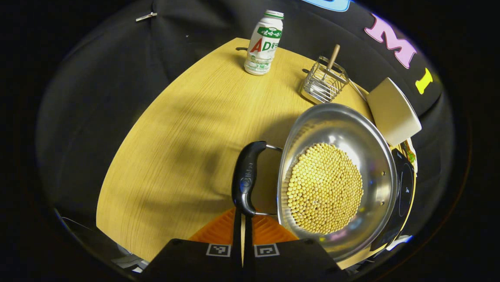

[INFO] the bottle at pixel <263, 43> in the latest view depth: 22.0 cm
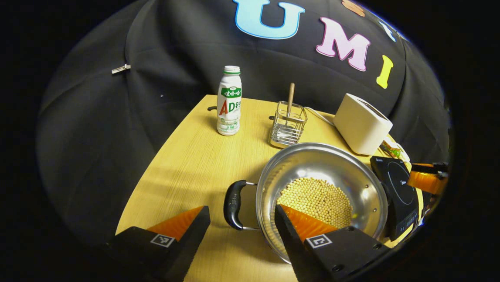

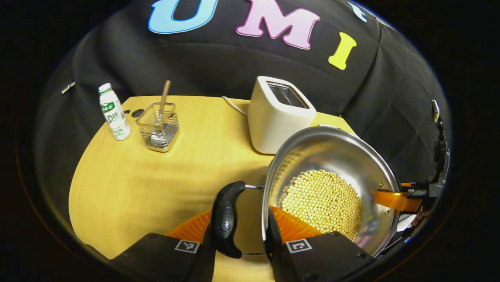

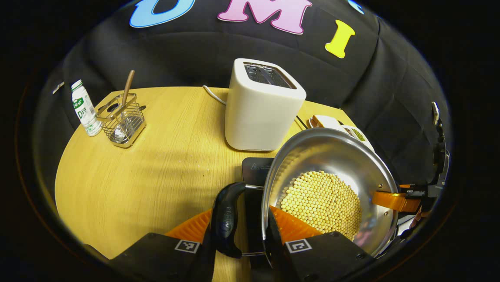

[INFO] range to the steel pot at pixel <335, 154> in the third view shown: 22.1 cm
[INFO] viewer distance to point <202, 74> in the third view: 56.0 cm
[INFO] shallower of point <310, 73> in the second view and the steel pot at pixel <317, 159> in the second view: the steel pot at pixel <317, 159> in the second view
